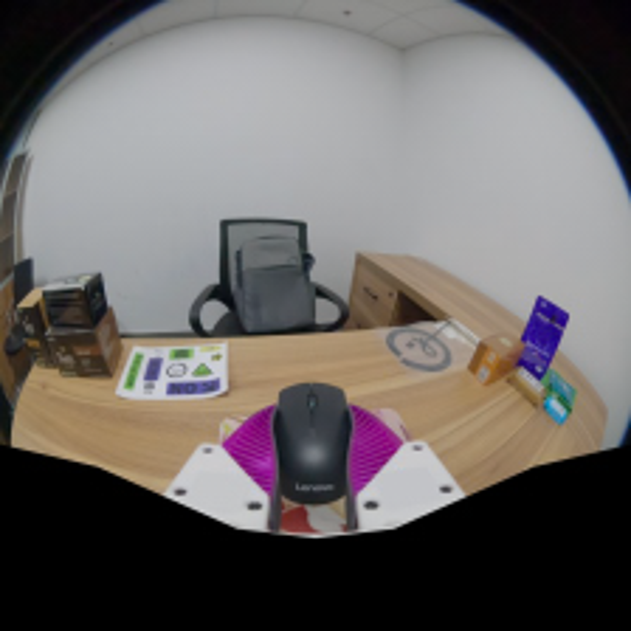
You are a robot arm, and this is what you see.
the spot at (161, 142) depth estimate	94.8 cm.
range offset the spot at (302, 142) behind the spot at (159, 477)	104.7 cm.
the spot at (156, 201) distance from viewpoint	112.7 cm.
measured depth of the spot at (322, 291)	111.0 cm.
